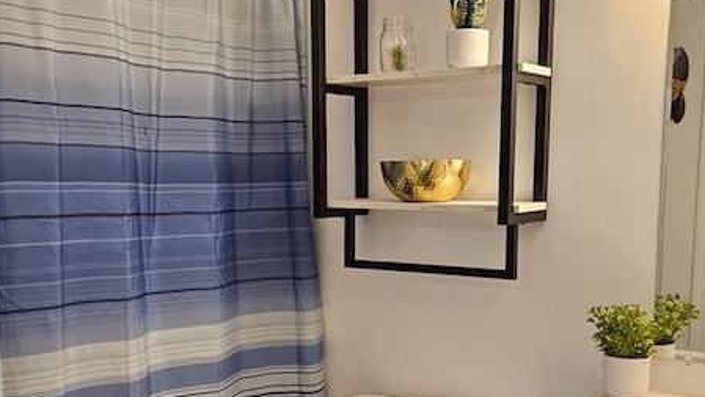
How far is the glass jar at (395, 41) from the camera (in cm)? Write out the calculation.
Edges: (396, 15), (397, 72)
True size ≈ 14.0 cm
Size in the image = √((397 − 396)² + (72 − 15)²) = 57 px
Focal length ≈ 890 px
Depth = focal length × true size / size in the image = 890 × 14.0 / 57 = 218.6 cm
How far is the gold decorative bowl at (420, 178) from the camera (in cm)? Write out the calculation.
Edges: (381, 175), (470, 175)
True size ≈ 21.3 cm
Size in the image = 470 − 381 = 89 px
Depth = focal length × true size / size in the image = 890 × 21.3 / 89 = 213.0 cm
